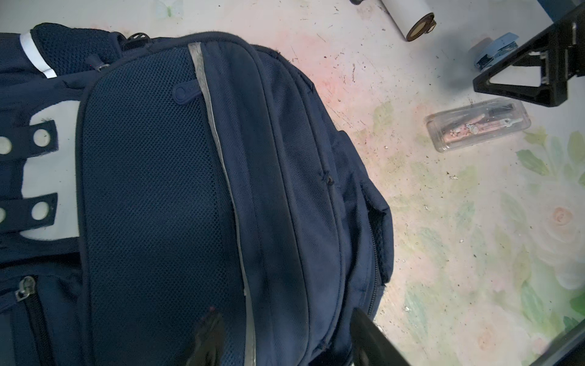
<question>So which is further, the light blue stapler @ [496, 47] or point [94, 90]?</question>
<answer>the light blue stapler @ [496, 47]</answer>
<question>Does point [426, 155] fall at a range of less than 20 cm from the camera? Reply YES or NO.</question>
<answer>NO</answer>
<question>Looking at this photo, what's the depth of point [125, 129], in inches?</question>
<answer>6.2 in</answer>
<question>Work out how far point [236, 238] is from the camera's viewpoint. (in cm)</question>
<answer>14.7 cm</answer>
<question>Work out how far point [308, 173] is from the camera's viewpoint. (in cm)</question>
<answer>15.7 cm</answer>
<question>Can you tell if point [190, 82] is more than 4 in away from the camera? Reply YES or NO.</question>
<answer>YES</answer>
